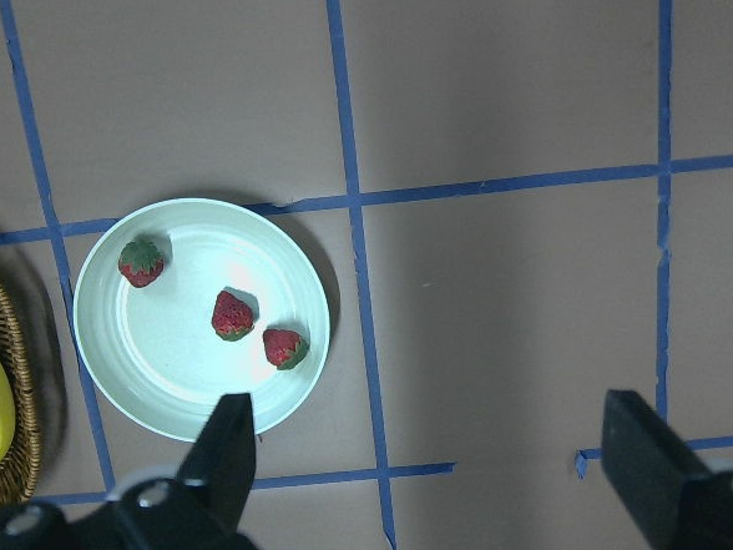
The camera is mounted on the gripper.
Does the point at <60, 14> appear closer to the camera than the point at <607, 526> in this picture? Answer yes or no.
Yes.

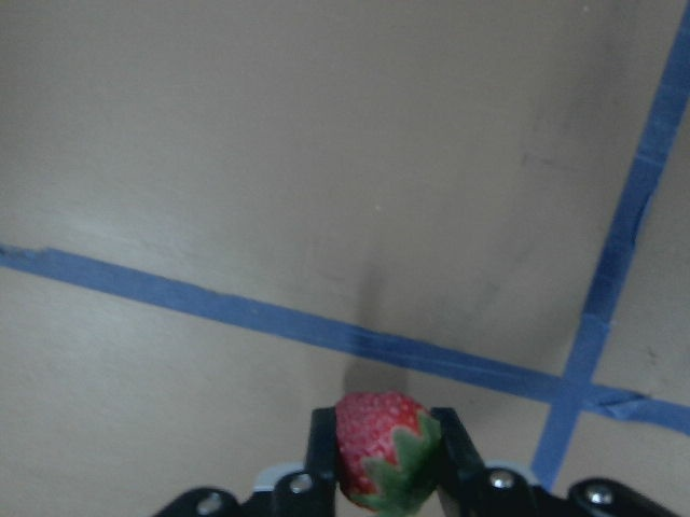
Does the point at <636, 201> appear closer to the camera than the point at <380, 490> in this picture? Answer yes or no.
No.

